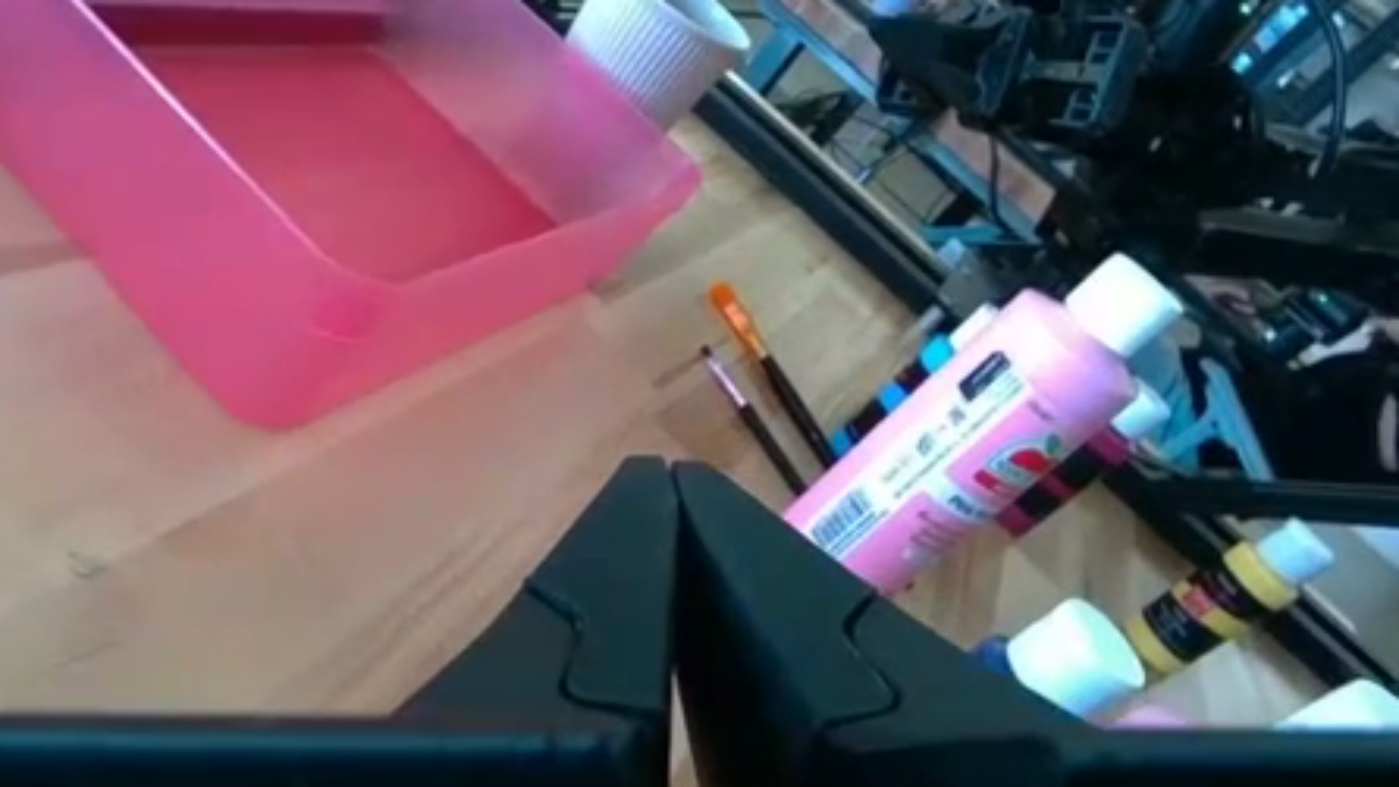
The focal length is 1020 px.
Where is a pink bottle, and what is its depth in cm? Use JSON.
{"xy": [1036, 384], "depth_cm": 32.5}
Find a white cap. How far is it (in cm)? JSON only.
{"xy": [1071, 656], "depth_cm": 26.2}
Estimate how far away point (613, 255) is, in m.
0.442
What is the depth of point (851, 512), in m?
0.368
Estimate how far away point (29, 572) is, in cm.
21.9
